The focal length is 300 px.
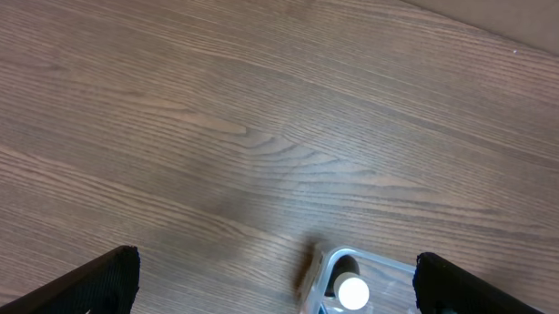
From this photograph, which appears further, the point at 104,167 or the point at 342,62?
the point at 342,62

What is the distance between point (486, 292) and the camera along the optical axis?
67mm

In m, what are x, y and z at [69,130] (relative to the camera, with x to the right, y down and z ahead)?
(-0.274, -0.035, 0.381)

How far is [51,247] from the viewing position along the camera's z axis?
1.199 ft

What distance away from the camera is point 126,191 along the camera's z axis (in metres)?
0.379

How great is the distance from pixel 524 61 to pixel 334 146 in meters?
0.325

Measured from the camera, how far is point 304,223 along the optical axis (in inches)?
15.57

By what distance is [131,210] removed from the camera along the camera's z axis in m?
0.378

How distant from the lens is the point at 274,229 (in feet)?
1.283

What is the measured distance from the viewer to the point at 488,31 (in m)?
0.444

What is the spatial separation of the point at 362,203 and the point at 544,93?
0.329 metres

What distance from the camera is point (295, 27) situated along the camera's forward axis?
1.381 feet

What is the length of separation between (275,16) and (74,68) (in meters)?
0.282

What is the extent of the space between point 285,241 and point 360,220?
0.350 feet

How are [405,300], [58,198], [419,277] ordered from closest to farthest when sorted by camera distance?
[419,277], [58,198], [405,300]

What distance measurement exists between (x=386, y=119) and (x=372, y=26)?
13.8 centimetres

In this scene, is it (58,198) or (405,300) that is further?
(405,300)

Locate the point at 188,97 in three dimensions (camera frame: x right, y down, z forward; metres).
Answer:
(-0.124, -0.080, 0.398)

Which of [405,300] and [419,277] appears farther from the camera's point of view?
[405,300]

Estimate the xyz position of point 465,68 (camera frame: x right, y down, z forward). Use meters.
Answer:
(0.276, -0.131, 0.437)

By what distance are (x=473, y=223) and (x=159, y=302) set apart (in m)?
0.438

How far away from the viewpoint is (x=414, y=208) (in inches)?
16.17

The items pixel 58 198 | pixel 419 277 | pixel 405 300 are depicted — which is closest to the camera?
pixel 419 277
